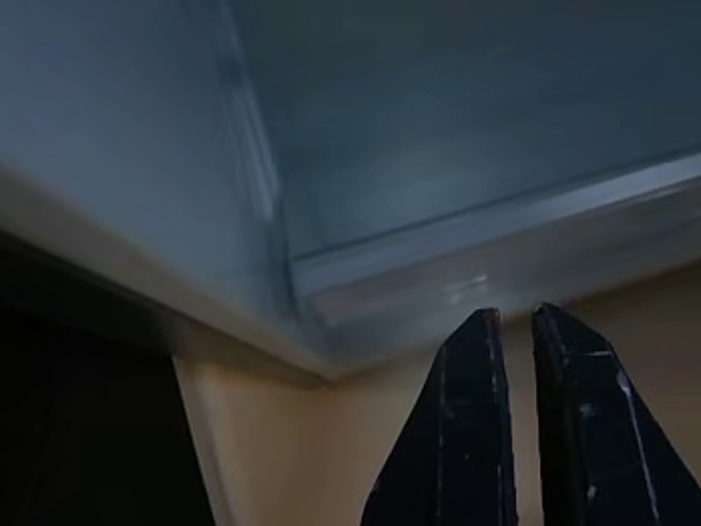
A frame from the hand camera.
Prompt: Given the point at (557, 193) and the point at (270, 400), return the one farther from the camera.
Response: The point at (270, 400), by depth.

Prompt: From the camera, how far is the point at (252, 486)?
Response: 26 inches from the camera.

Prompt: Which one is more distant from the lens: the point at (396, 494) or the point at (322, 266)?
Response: I'd go with the point at (322, 266).

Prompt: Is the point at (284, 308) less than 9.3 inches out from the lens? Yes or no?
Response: no

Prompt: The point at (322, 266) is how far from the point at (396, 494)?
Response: It's about 13 inches.

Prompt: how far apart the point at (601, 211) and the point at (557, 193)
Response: It comes to 1 inch.

